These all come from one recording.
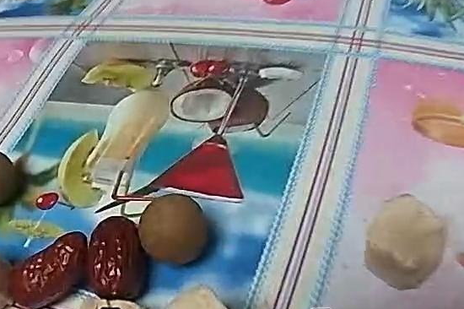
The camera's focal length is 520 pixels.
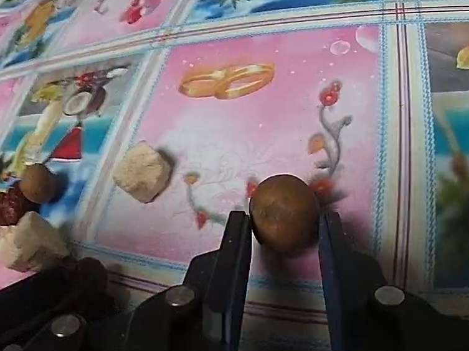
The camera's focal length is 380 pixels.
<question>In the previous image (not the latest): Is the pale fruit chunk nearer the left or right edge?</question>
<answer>Right</answer>
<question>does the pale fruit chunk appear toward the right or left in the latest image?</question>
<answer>Left</answer>
